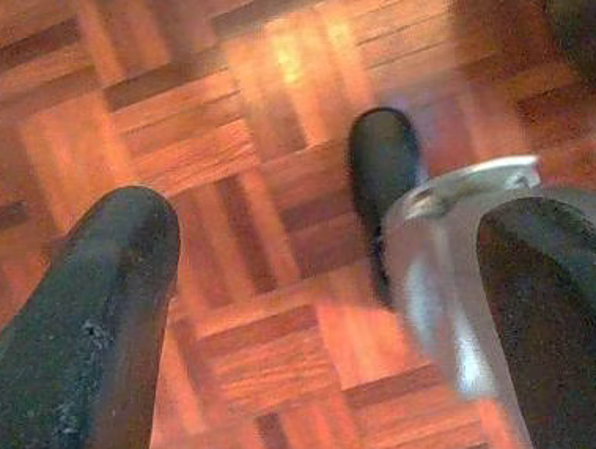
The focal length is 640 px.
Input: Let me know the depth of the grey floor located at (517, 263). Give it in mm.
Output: I can't find the grey floor in this picture.
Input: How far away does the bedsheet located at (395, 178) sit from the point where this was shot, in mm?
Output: I don't see the bedsheet anywhere in the frame.
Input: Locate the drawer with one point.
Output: No drawer in view, so I can't say.
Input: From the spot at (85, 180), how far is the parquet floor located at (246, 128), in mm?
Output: 177 millimetres
